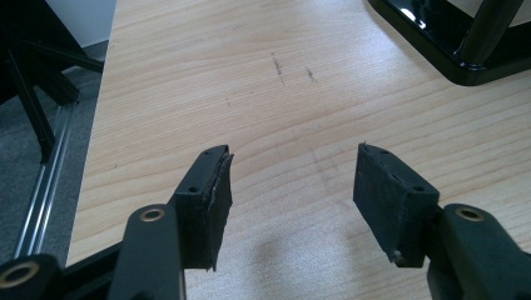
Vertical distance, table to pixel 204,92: 0.0 cm
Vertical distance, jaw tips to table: 3.8 cm
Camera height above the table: 13.5 cm
